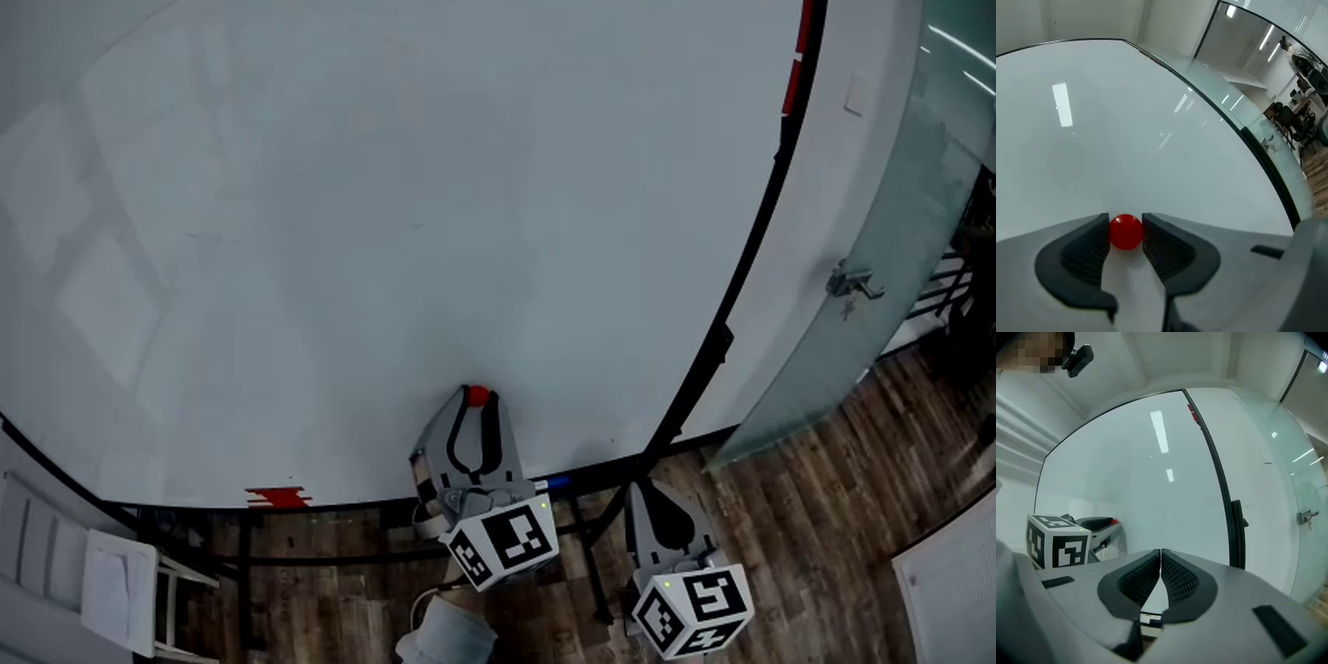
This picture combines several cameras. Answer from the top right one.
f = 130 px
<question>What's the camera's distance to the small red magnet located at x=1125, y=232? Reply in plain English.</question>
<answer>Its depth is about 101mm.</answer>
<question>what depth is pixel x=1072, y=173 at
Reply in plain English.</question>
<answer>Roughly 105mm from the viewpoint.</answer>
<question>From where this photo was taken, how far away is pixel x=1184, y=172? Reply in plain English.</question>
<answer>The camera is 164mm from pixel x=1184, y=172.</answer>
